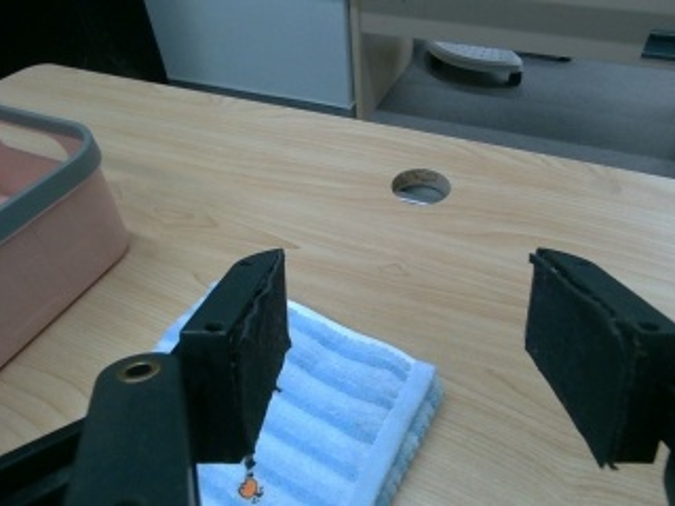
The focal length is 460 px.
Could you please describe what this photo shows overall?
A folded blue striped towel lies on a light wood-grain tabletop, framed by the two black jaws of a gripper. A pink container with a grey rim stands at the left, and the tabletop has a round hole in it. Some furniture and a grey floor can be seen in the background.
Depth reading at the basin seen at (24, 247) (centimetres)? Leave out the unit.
26.9
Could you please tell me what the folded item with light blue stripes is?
It is a folded towel.
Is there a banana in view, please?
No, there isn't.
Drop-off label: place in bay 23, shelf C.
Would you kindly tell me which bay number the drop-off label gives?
The label gives bay 23.
